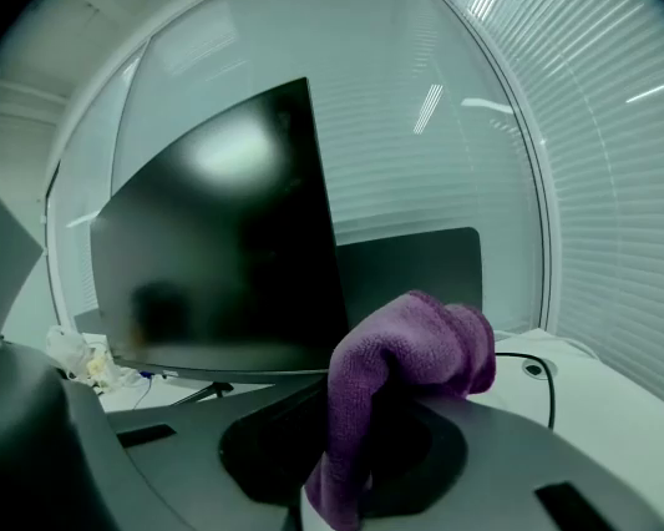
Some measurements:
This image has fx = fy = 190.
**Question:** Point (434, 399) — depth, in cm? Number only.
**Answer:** 6.3

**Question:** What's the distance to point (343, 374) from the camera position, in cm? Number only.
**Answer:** 7.8

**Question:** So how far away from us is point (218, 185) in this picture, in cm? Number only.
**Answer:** 20.8

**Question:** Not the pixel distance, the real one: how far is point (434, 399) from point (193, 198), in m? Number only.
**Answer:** 0.310

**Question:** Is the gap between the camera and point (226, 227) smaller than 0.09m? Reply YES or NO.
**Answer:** NO

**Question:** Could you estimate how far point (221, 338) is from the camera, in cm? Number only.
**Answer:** 22.3

